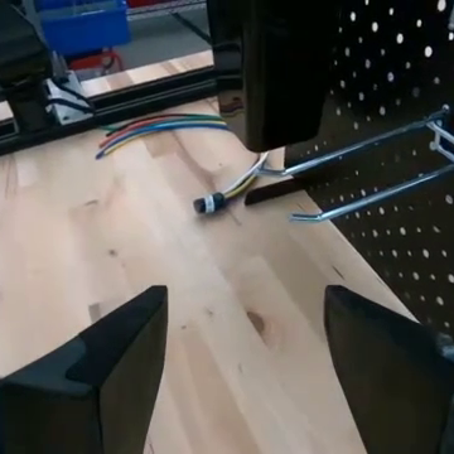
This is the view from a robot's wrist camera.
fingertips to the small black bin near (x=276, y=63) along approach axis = 20.4 centimeters
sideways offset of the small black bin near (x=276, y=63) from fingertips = Right: 3.6 centimeters
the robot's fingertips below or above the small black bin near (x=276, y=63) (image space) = Below
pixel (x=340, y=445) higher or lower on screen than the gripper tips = Lower
